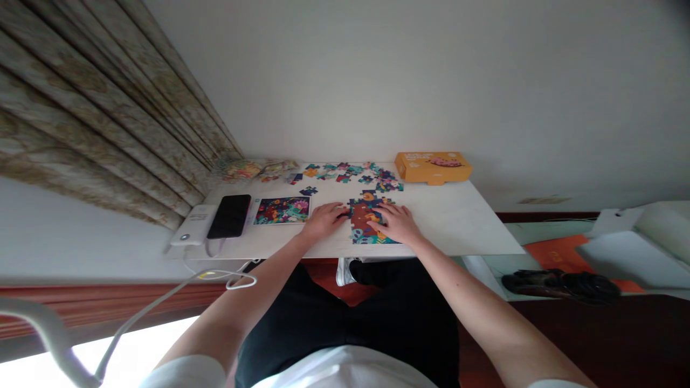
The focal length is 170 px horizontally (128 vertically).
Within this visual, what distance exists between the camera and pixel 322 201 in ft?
1.753

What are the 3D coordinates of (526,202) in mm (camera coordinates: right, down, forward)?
(1228, 64, 1120)

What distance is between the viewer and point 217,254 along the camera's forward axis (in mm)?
398

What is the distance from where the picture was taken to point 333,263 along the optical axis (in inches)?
38.62

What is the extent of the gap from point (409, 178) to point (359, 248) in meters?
0.352

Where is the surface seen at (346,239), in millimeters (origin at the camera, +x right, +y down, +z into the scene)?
(12, 158, 444)

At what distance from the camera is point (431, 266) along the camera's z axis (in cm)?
35.1

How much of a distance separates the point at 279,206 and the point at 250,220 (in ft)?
0.313

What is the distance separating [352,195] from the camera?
1.802ft

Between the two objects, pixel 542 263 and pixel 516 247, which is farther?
pixel 542 263

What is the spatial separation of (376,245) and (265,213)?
1.117 feet

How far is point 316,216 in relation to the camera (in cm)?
44.4

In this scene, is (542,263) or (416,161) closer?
(416,161)

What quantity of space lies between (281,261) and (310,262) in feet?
2.391

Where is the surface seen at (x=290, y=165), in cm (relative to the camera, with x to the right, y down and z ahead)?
(-19.0, -14.2, 61.3)

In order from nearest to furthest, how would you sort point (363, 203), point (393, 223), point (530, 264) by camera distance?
point (393, 223), point (363, 203), point (530, 264)

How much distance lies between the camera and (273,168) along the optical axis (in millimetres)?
603

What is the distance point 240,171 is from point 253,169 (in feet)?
0.130

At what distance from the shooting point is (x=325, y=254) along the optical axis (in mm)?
406

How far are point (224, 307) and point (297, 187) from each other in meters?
0.411

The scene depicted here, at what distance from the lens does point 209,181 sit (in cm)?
52.1

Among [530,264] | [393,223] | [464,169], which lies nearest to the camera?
[393,223]

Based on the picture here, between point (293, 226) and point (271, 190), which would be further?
point (271, 190)
